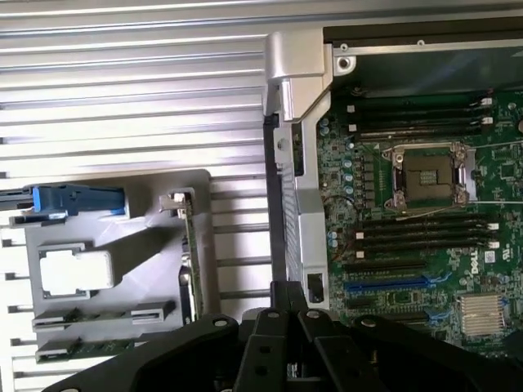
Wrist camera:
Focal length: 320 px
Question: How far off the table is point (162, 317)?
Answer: 1 inch

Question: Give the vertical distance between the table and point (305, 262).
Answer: 6 inches

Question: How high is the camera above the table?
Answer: 15 inches

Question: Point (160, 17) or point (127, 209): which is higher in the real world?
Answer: point (127, 209)

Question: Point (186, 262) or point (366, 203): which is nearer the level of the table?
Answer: point (366, 203)

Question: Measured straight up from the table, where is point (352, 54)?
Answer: 6 inches

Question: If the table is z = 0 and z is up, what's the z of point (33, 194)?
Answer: 6 inches

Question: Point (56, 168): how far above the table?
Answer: 0 inches

